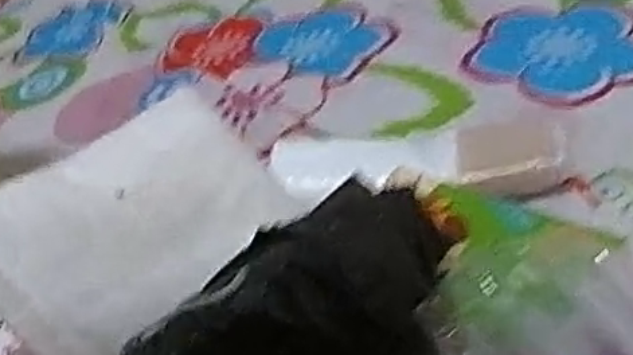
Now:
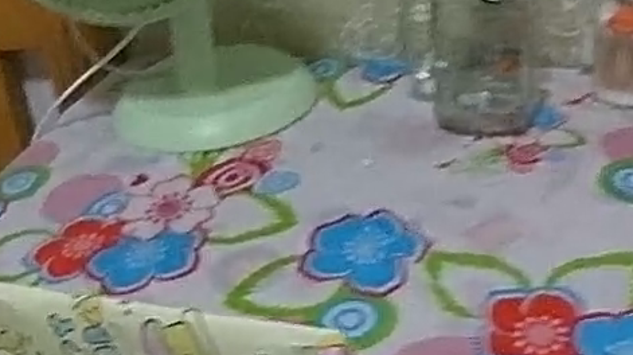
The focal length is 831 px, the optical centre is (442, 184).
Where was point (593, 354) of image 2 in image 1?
[269, 51]
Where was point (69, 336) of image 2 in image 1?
out of view
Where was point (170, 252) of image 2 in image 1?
out of view
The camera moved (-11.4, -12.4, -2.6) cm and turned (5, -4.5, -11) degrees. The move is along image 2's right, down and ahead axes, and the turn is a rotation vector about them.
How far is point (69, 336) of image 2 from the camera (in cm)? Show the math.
In image 1: out of view, so can't triangulate
Estimated depth ≈ 29.9 cm
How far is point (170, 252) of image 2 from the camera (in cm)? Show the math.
In image 1: out of view, so can't triangulate
Estimated depth ≈ 48.8 cm
